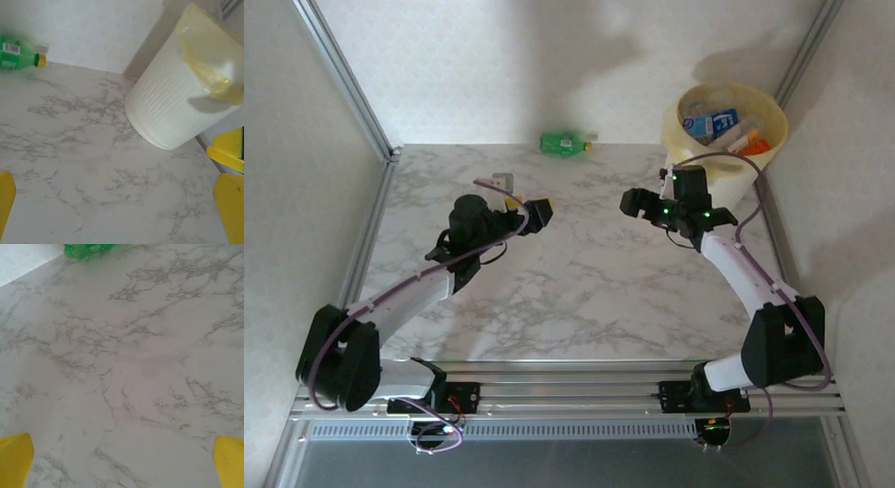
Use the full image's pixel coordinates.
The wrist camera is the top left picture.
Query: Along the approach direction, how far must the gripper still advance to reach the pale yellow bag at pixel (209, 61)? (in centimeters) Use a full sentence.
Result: Depth-wise, along the approach, the pale yellow bag at pixel (209, 61) lies in front of the fingers by 31.0 centimeters.
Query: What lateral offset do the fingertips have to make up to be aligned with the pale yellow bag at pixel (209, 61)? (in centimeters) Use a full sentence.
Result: Measured sideways from the fingers, the position of the pale yellow bag at pixel (209, 61) is 17.4 centimeters to the right.
